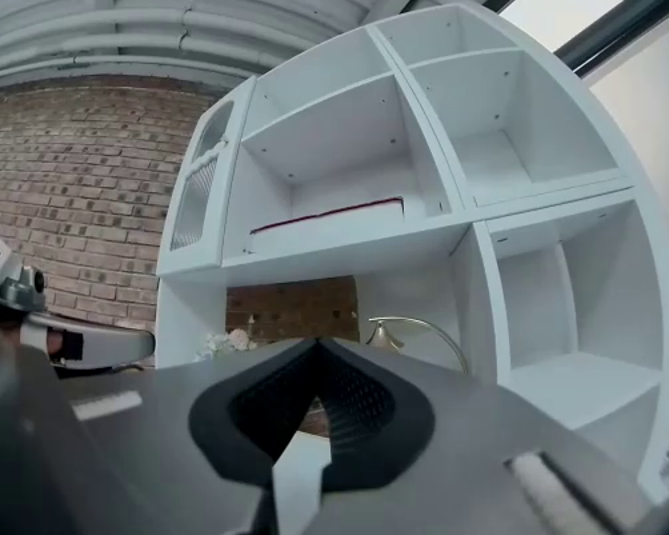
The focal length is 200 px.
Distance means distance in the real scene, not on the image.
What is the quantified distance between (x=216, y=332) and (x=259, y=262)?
45.2 centimetres

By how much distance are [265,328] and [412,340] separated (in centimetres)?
59.7

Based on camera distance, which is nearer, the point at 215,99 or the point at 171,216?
the point at 171,216

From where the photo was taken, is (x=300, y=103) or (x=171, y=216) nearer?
(x=171, y=216)

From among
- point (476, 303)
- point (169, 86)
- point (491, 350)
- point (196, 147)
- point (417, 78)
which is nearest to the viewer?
point (491, 350)

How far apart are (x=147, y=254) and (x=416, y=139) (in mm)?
974

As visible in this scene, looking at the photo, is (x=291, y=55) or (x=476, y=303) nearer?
(x=476, y=303)

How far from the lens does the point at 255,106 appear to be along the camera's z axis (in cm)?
47.1

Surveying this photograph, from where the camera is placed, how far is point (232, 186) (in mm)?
390

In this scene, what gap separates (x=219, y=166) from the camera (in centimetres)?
39.9

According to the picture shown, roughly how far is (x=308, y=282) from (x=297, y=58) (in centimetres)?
89.2

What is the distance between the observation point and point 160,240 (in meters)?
0.654

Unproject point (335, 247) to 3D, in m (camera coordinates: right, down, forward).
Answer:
(0.001, -0.027, 0.268)

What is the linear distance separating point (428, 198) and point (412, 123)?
146 millimetres

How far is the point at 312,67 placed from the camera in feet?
1.498

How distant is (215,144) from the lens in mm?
467

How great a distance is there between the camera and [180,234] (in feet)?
1.442

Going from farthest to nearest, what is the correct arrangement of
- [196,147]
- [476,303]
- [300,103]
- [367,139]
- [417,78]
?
1. [300,103]
2. [196,147]
3. [367,139]
4. [417,78]
5. [476,303]

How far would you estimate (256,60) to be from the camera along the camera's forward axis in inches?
29.94

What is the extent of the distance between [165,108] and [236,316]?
1.221m

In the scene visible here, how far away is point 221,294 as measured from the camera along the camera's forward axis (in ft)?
2.136

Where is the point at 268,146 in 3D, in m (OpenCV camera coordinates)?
(-0.167, -0.308, 0.440)

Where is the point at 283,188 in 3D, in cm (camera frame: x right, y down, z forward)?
(-16.0, -24.5, 58.4)
